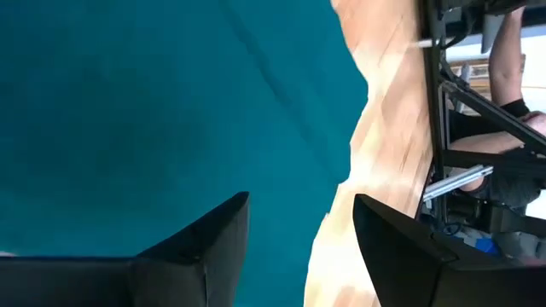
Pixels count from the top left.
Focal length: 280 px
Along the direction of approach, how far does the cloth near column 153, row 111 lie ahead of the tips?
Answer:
2.6 centimeters
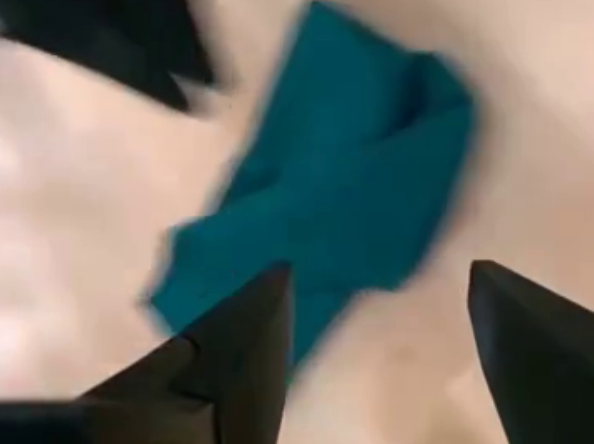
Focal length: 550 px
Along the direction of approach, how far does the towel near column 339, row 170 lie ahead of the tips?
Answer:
19.0 centimeters
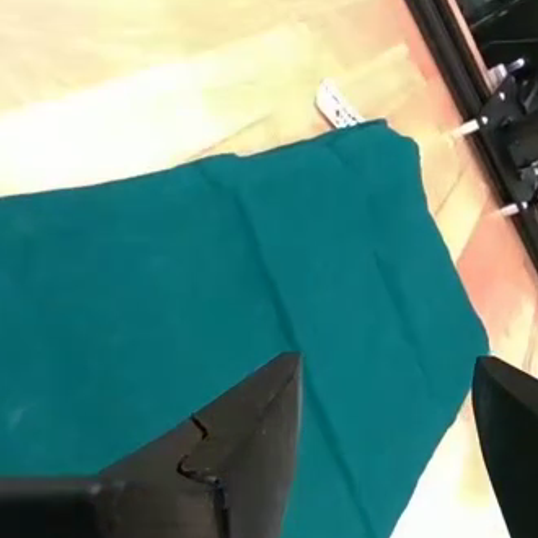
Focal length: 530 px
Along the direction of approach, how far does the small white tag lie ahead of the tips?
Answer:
31.6 centimeters
